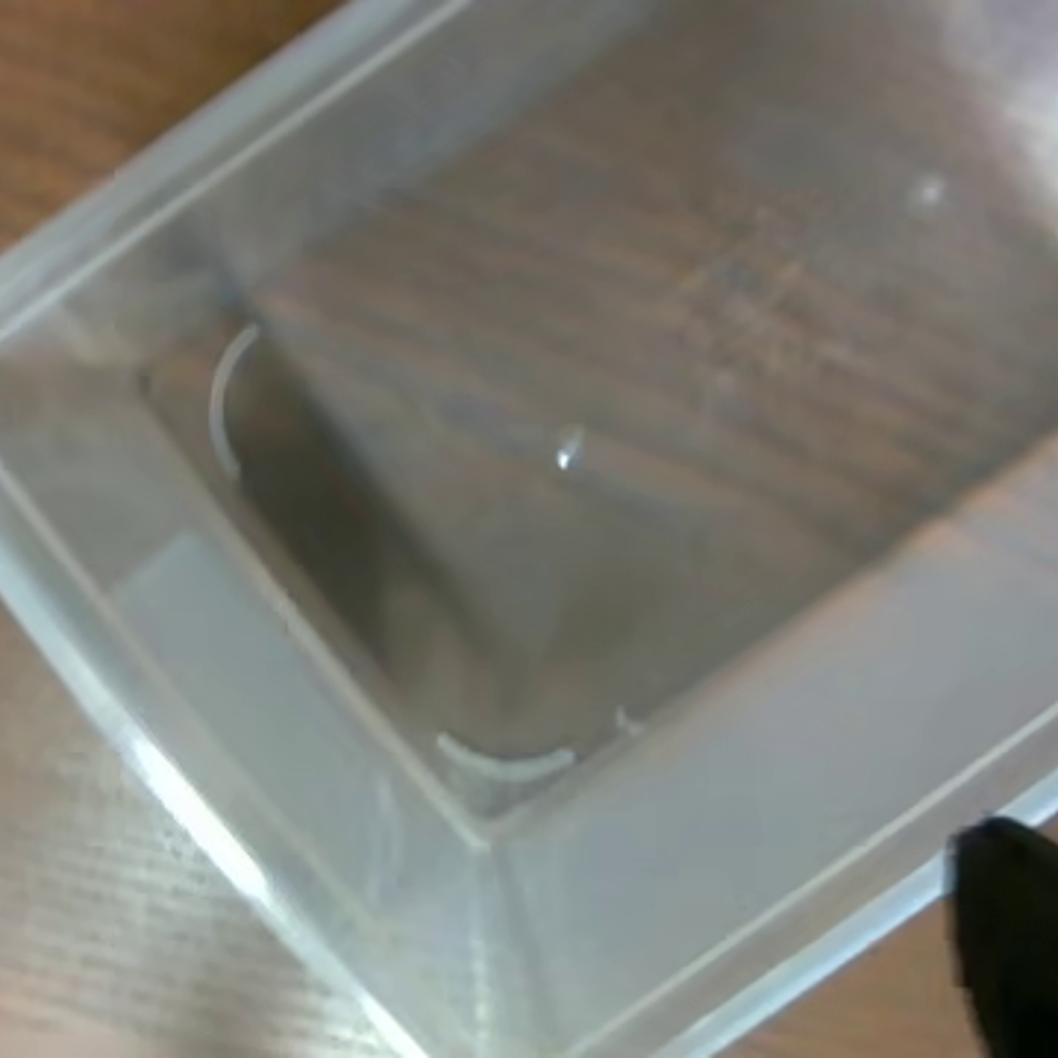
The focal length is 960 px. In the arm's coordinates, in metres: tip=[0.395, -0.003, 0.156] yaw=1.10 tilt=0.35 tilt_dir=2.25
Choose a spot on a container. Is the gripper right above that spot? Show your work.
Container: pixel (689, 415)
Going straight down, the gripper lands at: (402, 568)
Offset right in the image ≈ 0.078 m
Offset up in the image ≈ 0.042 m
Image right, in the arm's axes = (cos(yaw), sin(yaw)) = (cos(1.10), sin(1.10)) = (0.454, 0.891)
Image up, in the arm's axes = (-sin(yaw), cos(yaw)) = (-0.891, 0.454)
Move = offset right × image right + offset up × image up = 0.078 × (0.454, 0.891) + 0.042 × (-0.891, 0.454) = (-0.002, 0.089) m
Goal = tip + move = (0.395, -0.003) + (-0.002, 0.089) = (0.393, 0.086) m
Length of the move = √((-0.002)² + 0.089²) = 0.089 m
Lined up (within 0.02 m)? 0.089 ≥ 0.02, so no
